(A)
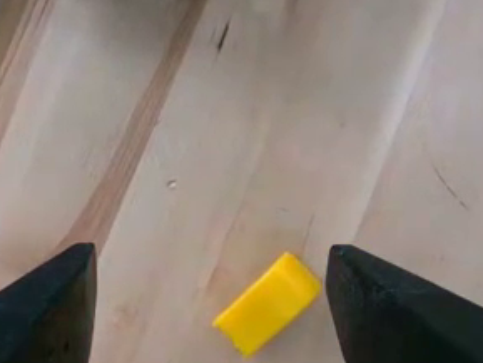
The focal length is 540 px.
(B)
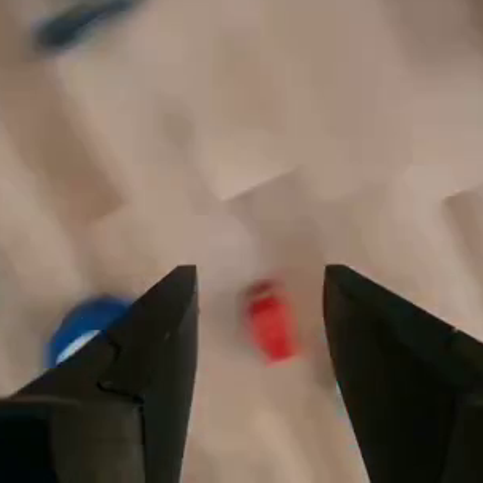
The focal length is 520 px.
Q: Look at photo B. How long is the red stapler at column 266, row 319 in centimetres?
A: Around 4.1cm long.
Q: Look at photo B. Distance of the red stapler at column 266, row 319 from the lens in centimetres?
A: I'd estimate 25.1cm.
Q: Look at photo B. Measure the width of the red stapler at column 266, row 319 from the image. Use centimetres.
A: 2.3cm or so.
